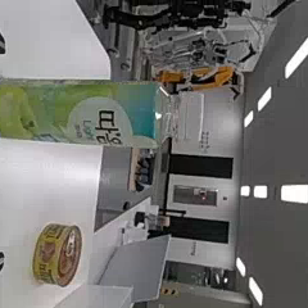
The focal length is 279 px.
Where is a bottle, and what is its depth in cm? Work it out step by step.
Position in the image: (70, 112)
Edges: (76, 143), (79, 80)
Size in the image = √((79 − 76)² + (143 − 80)²) = 63 px
Real size ≈ 5.2 cm
Depth = focal length × real size / size in the image = 279 × 5.2 / 63 = 23.0 cm
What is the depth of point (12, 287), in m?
0.30
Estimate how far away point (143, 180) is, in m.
5.02
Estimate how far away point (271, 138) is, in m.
6.72
